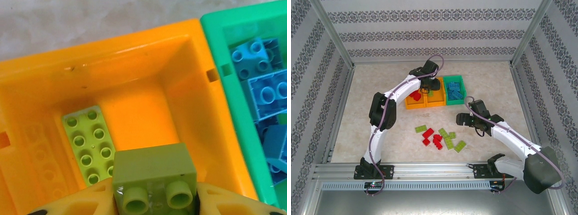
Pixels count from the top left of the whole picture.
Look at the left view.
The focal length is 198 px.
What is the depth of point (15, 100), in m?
0.10
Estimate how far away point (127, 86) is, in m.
0.18
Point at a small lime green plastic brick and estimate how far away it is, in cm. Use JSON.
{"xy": [152, 170], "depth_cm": 7.5}
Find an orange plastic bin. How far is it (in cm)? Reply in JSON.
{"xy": [150, 50], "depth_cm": 11.2}
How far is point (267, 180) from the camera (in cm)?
11.9
